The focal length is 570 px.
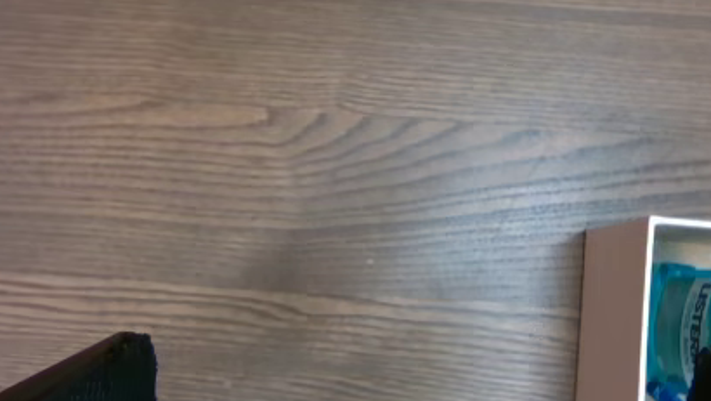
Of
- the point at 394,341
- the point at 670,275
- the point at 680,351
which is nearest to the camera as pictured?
the point at 680,351

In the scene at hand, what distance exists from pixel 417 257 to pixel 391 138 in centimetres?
8.2

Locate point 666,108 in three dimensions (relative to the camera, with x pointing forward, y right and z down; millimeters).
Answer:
(365, 215, -63)

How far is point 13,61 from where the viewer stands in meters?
0.415

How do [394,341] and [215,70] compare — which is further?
[215,70]

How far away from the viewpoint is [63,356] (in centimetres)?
38.5

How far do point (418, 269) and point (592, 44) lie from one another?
199mm

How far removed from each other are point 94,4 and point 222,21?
93 mm

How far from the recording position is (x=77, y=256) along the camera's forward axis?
1.287 feet

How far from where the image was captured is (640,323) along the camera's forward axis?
0.837ft

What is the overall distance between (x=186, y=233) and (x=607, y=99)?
0.981 feet

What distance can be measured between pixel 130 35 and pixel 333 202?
0.615 feet

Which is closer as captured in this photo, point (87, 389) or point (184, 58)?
point (87, 389)

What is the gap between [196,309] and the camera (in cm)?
38.0

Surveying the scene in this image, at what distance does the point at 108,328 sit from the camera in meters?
0.384

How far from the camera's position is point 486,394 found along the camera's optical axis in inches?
13.99

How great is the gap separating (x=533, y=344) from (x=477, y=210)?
93 mm

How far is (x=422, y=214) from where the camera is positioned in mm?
373

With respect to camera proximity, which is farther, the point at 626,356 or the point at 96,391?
the point at 626,356

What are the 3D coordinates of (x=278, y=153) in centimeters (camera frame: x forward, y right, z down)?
(38.8, -5.1, -3.2)

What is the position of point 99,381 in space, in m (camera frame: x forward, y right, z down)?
(0.086, -0.036, 0.025)

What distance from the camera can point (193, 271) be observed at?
1.258ft

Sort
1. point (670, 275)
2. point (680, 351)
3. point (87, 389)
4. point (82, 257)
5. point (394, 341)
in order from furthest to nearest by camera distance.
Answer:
point (82, 257) > point (394, 341) > point (670, 275) > point (680, 351) > point (87, 389)
